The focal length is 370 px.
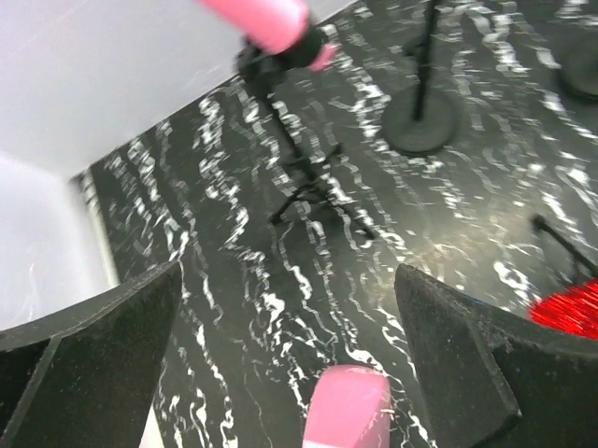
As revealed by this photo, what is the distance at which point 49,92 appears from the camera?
0.56m

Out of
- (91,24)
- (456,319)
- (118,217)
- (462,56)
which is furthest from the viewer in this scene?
(118,217)

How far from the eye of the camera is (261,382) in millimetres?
513

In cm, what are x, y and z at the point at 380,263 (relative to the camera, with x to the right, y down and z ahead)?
(12.4, 5.1, 51.1)

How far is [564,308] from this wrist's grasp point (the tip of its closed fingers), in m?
0.13

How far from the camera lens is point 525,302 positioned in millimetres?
450

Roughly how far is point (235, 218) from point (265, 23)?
406 millimetres

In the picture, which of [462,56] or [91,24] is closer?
[91,24]

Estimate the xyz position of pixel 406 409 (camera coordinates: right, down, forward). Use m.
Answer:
(0.144, 0.229, 0.455)

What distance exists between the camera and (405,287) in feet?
0.44

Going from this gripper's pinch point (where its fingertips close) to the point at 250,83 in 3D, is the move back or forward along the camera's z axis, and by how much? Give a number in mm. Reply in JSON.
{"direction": "forward", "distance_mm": 114}

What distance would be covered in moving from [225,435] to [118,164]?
0.51 meters

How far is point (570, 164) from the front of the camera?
1.565ft

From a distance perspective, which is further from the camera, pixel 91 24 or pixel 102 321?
pixel 91 24

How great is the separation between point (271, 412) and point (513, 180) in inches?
17.97

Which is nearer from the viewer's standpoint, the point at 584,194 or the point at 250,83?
the point at 250,83

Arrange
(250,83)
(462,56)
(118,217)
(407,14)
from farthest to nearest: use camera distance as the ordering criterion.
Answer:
1. (118,217)
2. (407,14)
3. (462,56)
4. (250,83)

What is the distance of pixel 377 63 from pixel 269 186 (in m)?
0.27

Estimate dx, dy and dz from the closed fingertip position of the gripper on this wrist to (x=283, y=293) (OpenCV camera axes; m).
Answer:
(-0.011, 0.080, 0.389)

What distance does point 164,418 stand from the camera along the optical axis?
1.763 ft

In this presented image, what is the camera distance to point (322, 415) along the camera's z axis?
0.34 metres

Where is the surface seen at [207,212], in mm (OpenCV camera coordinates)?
(-141, -25, 613)

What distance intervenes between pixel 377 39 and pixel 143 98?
0.42m

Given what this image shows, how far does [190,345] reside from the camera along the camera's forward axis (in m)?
0.56

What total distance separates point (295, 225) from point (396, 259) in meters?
0.16

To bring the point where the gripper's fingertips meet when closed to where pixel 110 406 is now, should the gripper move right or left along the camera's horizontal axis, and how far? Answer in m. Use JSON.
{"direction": "left", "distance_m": 0.044}

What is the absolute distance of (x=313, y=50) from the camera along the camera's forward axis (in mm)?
233
